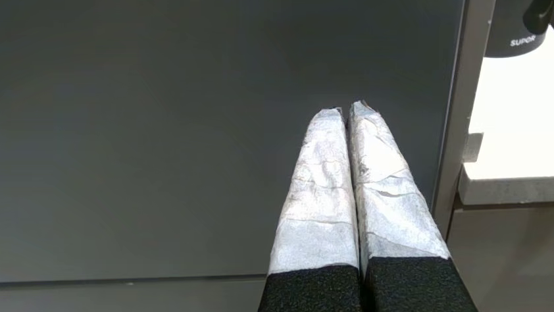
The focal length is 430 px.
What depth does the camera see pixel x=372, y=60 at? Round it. approx. 0.22 m
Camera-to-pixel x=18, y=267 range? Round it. approx. 0.42 m
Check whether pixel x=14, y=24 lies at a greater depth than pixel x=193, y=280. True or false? false
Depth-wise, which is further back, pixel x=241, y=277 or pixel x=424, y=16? pixel x=241, y=277
